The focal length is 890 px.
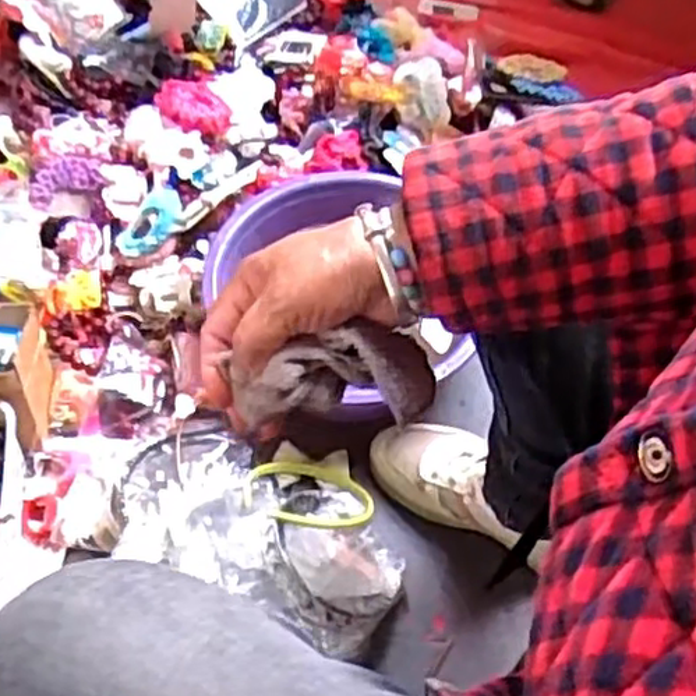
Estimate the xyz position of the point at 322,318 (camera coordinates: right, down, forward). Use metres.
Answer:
(-0.013, -0.014, 0.439)

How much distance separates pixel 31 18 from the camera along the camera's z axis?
115.4cm

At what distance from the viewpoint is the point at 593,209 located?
15.90 inches

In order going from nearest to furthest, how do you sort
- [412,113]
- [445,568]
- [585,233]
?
[585,233] < [445,568] < [412,113]

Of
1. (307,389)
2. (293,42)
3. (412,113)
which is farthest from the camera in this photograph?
(293,42)

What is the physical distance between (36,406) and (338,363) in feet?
1.674

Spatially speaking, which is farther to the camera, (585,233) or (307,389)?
(307,389)

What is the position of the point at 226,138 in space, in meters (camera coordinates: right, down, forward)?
(-0.150, -0.257, 1.097)

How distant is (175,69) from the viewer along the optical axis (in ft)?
3.731

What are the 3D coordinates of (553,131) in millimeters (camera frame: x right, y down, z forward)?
(97, -102, 425)

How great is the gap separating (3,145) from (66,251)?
222 mm

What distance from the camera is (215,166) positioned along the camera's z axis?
42.24 inches

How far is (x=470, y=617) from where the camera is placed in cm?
82.2

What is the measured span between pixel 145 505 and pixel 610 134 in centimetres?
57.9

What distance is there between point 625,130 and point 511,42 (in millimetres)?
906

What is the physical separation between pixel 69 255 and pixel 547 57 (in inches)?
27.71

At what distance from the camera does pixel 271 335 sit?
0.438m

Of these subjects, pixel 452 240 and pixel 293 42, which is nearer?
pixel 452 240

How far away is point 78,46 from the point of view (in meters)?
1.149

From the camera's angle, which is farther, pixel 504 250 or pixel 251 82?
pixel 251 82

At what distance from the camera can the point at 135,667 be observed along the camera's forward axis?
0.321 metres

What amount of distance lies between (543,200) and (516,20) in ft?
3.177

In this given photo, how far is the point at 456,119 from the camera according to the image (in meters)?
1.055
